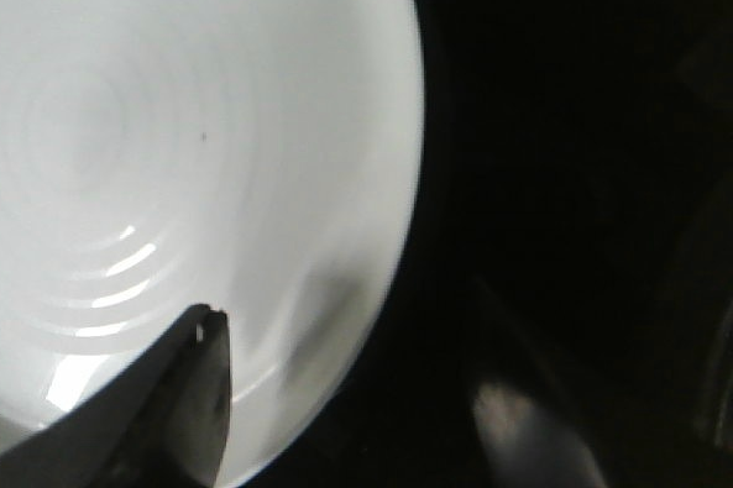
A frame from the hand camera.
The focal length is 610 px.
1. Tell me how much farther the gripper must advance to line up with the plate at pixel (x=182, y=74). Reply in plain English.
Estimated 5 centimetres.
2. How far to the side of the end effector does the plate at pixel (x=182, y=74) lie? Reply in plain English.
It's 4 centimetres left.
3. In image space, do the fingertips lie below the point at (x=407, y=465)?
No.
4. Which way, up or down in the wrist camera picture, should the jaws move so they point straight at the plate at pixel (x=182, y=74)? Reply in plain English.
I'd say up.
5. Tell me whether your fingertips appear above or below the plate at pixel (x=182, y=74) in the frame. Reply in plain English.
The fingertips appear below the plate at pixel (x=182, y=74) in the frame.
